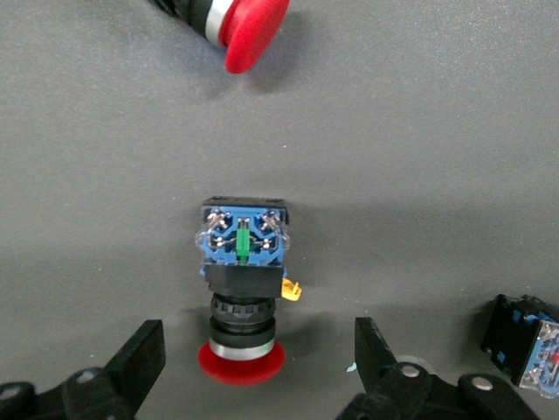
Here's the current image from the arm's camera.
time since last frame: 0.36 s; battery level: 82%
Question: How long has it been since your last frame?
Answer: It has been 0.36 s since my last frame.

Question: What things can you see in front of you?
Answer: I can see a push-button switch with a red mushroom head and a blue and black contact block, part of another red mushroom button at the top, part of a black and blue block at the right, and two black gripper fingers, all over a grey surface.

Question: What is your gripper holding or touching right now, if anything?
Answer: My gripper doesn't appear to be holding anything.

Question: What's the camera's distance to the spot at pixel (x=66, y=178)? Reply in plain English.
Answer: I'd estimate 153 mm.

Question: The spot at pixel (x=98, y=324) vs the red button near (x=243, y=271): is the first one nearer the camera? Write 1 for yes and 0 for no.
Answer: 0

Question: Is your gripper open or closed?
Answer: It is open.

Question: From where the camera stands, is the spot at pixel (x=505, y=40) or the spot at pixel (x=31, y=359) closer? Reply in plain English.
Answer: Looks like the spot at pixel (x=505, y=40).

